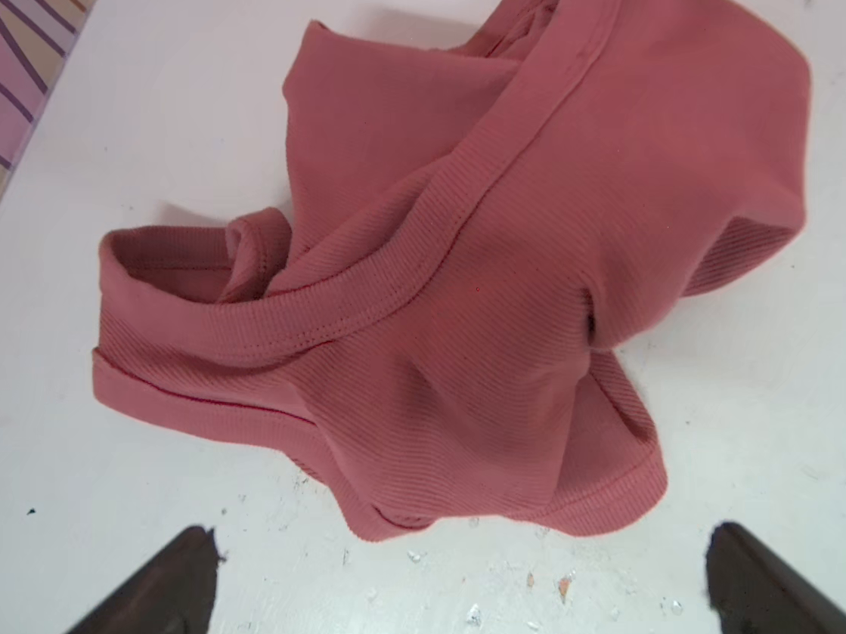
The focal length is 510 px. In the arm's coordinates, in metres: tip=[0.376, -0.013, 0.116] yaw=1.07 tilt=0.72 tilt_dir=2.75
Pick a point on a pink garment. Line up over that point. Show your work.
Pink garment: at (538, 180)
Going straight down, the gripper lands at: (476, 500)
Offset right in the picture ~ 0.022 m
Offset up in the picture ~ 0.084 m
Picture right, in the arm's axes = (cos(yaw), sin(yaw)) = (cos(1.07), sin(1.07)) = (0.480, 0.877)
Picture up, in the arm's axes = (-sin(yaw), cos(yaw)) = (-0.877, 0.480)
Move = offset right * picture right + offset up * picture up = 0.022 * (0.480, 0.877) + 0.084 * (-0.877, 0.480) = (-0.063, 0.060) m
New position = tip + move = (0.376, -0.013) + (-0.063, 0.060) = (0.313, 0.047) m
Length of the move = sqrt((-0.063)**2 + 0.060**2) = 0.087 m
Lined up to begin with (within 0.02 m)? 0.087 >= 0.02, so no
